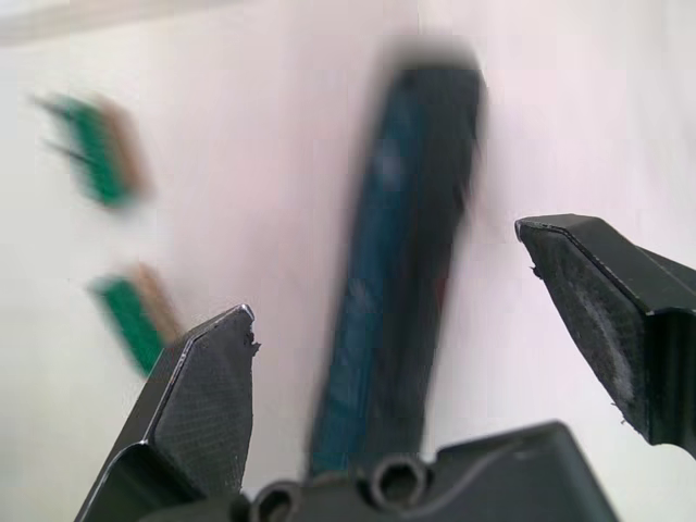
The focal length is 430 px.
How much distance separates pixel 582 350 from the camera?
85mm

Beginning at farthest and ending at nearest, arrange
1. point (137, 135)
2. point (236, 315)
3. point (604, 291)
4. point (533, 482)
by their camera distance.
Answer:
1. point (137, 135)
2. point (236, 315)
3. point (604, 291)
4. point (533, 482)

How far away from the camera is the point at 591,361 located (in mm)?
82

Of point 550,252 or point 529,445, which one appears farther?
point 550,252

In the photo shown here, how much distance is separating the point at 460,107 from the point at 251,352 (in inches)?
3.84

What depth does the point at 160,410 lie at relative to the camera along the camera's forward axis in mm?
67

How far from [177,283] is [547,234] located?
0.441ft

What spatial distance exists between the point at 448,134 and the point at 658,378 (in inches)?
3.61

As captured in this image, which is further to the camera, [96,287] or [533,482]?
[96,287]

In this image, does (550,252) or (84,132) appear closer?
(550,252)

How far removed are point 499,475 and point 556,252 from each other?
0.053m

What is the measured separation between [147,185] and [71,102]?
0.145ft

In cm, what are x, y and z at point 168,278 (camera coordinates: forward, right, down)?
(16.7, -7.2, 0.9)

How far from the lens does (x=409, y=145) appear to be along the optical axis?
136mm

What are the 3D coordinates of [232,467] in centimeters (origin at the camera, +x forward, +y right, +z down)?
(8.0, -2.2, 4.0)

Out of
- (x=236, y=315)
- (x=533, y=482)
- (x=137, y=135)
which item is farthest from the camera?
(x=137, y=135)

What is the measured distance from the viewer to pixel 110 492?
59 millimetres

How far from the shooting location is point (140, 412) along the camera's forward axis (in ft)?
0.225

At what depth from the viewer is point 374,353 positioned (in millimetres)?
140

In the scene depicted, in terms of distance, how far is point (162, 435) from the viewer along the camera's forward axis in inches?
2.53

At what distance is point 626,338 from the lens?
0.067 m

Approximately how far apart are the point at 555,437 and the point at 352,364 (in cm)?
9.8

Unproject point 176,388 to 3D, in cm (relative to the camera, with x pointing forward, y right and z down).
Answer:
(7.2, -2.9, 2.2)
